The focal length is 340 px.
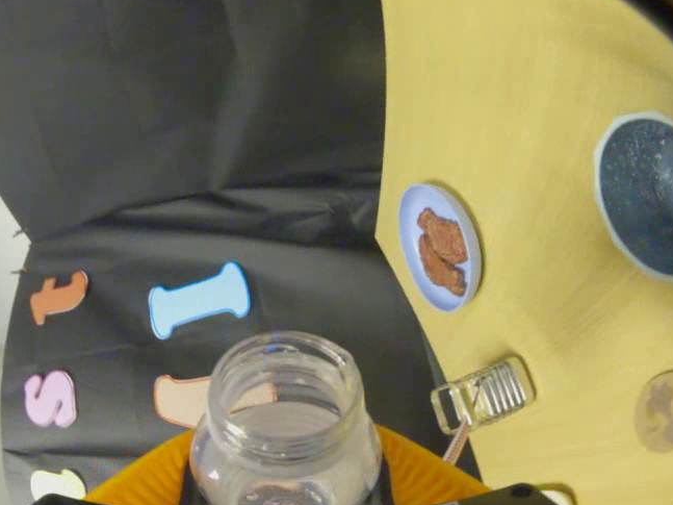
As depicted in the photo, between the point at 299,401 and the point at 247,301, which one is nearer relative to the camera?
the point at 299,401

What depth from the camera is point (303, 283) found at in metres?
0.873

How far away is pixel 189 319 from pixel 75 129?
1075mm

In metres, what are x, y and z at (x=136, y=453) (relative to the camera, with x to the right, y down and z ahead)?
(-0.459, 0.533, 0.564)

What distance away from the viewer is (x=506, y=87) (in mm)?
296

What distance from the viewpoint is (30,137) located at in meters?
1.024

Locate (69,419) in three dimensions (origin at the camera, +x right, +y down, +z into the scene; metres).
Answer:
(-0.745, 0.519, 0.627)

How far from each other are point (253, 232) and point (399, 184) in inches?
21.98

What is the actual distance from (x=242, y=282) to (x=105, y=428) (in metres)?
0.601

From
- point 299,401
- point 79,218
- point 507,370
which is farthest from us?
point 79,218

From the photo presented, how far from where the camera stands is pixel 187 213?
116.1 centimetres

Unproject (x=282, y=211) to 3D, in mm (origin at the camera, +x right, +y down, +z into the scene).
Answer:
(-174, -155, 1106)

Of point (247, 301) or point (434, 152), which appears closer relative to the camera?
point (434, 152)

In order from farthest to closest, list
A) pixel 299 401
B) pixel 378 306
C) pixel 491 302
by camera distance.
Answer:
pixel 378 306 → pixel 491 302 → pixel 299 401

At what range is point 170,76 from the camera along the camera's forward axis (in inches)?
35.81

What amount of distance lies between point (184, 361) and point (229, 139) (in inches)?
32.02

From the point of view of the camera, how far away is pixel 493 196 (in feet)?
1.268

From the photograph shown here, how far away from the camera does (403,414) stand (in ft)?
2.073

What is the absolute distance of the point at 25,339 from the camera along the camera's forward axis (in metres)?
0.872

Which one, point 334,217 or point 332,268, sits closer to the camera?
point 332,268

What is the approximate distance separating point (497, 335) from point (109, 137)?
56.29 inches

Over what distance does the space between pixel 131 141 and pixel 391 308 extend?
3.763 feet

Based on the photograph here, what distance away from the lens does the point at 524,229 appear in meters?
0.343
